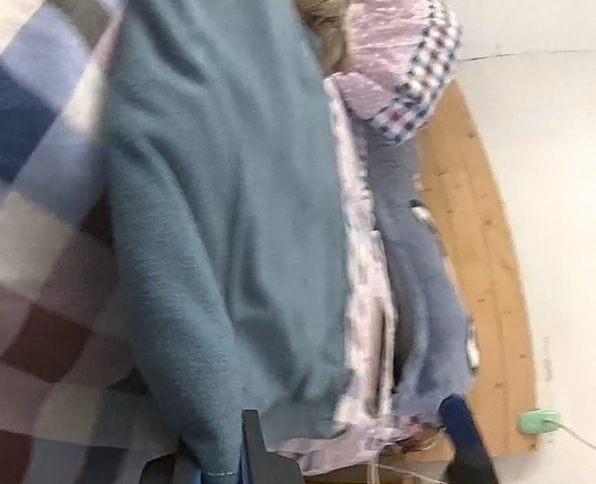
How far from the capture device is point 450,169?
52.55 inches

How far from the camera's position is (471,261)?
1180 millimetres

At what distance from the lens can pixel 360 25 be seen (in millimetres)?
859

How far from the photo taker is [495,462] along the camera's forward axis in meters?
0.969

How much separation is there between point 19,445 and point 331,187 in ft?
0.810

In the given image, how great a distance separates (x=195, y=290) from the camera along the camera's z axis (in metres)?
0.100

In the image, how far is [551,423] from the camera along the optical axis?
0.892 metres

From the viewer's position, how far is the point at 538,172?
1.284 metres

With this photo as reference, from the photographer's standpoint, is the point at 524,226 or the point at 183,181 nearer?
the point at 183,181

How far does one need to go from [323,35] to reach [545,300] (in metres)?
1.065

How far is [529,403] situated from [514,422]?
0.068m

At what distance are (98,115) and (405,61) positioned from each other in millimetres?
929

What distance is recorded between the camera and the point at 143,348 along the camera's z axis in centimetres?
9.3

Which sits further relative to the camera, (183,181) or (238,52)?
(238,52)

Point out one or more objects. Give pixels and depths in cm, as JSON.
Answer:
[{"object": "teal fleece garment", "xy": [225, 173], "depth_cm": 14.1}, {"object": "grey-blue garment", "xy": [421, 281], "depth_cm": 84.9}]

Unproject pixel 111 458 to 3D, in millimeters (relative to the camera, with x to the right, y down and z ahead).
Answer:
(-74, 87, 140)

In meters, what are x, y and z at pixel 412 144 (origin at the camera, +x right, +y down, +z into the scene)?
(0.354, -0.301, 1.211)

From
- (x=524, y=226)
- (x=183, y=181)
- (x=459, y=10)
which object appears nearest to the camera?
(x=183, y=181)
